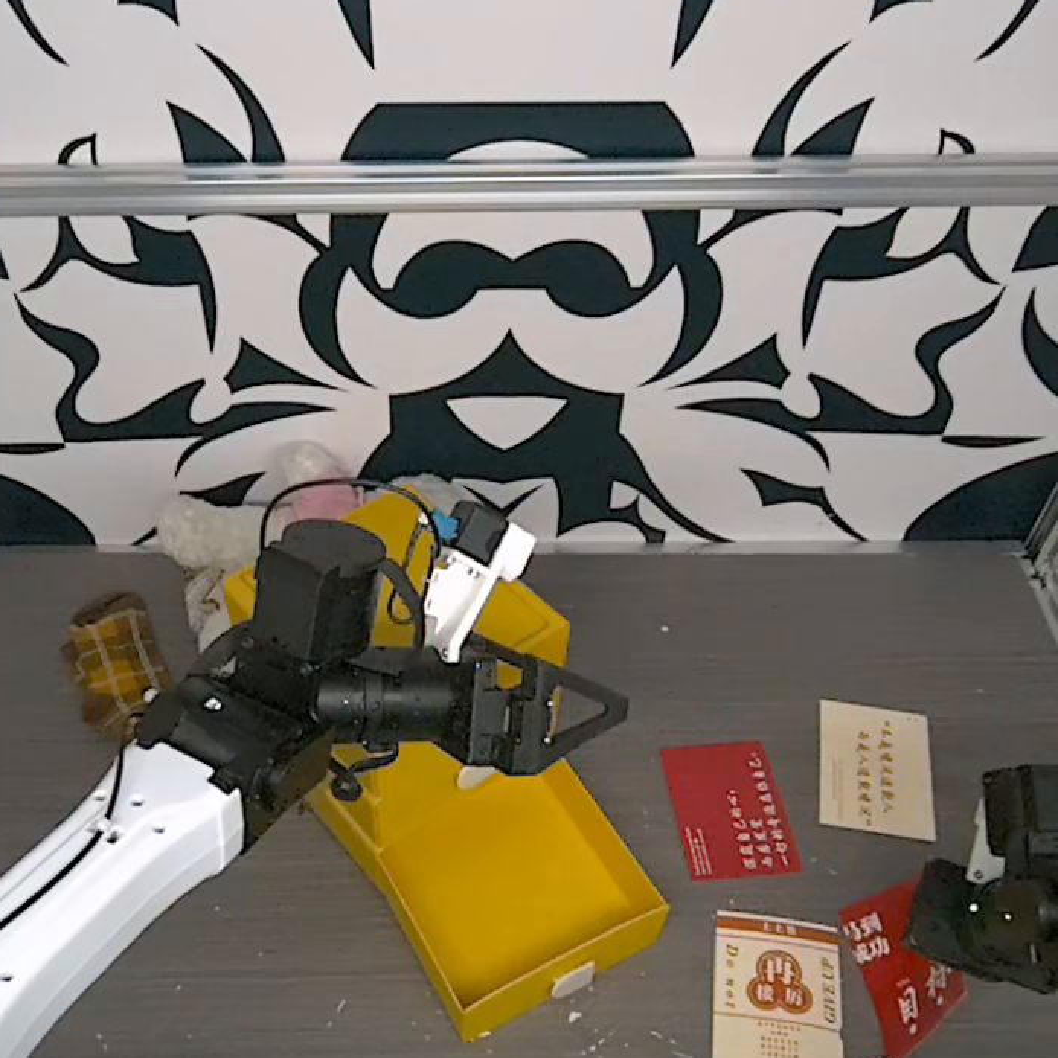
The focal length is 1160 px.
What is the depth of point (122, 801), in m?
0.533
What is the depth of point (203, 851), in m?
0.545
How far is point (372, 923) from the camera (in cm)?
95.9
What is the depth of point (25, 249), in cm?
100.5
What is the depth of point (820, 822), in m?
1.024
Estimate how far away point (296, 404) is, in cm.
113.4
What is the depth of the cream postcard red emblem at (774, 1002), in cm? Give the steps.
Physical size: about 10.3 cm
Opposite edges: (709, 1002), (840, 1002)
Size in pixels = 840 - 709 = 131 px
Depth = focal length * physical size / size in pixels = 1160 * 10.3 / 131 = 91.2 cm
